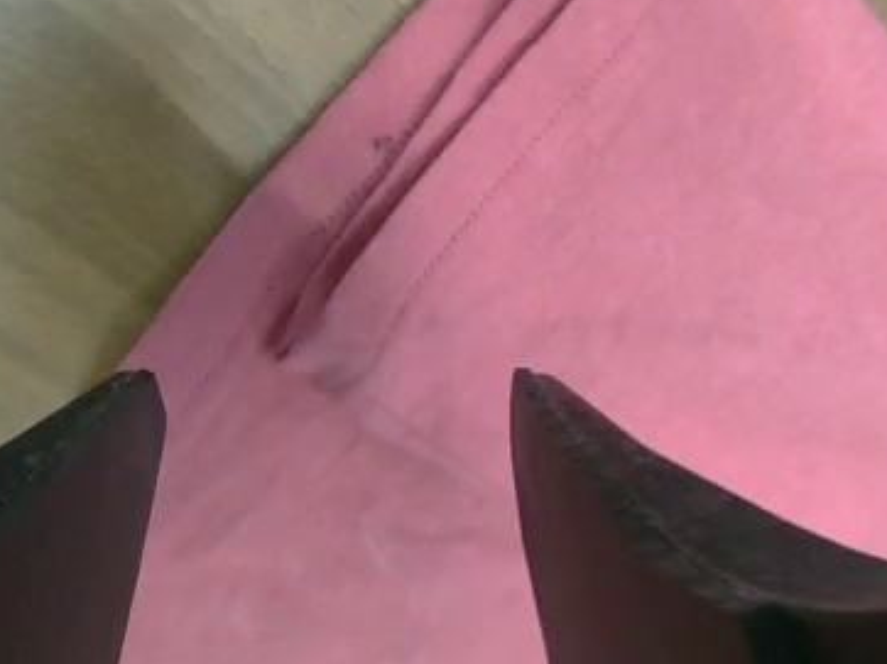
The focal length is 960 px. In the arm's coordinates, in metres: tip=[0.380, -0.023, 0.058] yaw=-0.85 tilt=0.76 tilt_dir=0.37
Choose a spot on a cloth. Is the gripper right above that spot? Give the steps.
Cloth: at (645, 165)
Spot straight below the gripper: (280, 337)
Offset right in the image ≈ 0.078 m
Offset up in the image ≈ 0.031 m
Image right, in the arm's axes = (cos(yaw), sin(yaw)) = (cos(-0.85), sin(-0.85)) = (0.660, -0.751)
Image up, in the arm's axes = (-sin(yaw), cos(yaw)) = (0.751, 0.660)
Move = offset right · image right + offset up · image up = 0.078 · (0.660, -0.751) + 0.031 · (0.751, 0.660) = (0.075, -0.038) m
Target = tip + move = (0.380, -0.023) + (0.075, -0.038) = (0.455, -0.061) m
Length of the move = √(0.075² + (-0.038)²) = 0.084 m
Lined up (within 0.02 m)? 0.084 ≥ 0.02, so no
